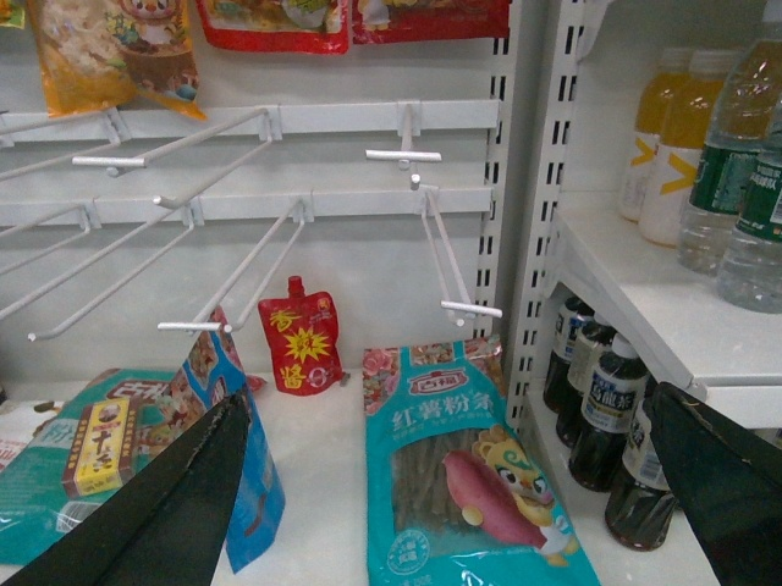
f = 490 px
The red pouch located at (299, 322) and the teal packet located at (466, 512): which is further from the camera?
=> The red pouch.
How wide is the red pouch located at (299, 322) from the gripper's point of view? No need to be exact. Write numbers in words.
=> Nine centimetres.
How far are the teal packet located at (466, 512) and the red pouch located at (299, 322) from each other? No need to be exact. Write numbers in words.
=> Thirty-one centimetres.
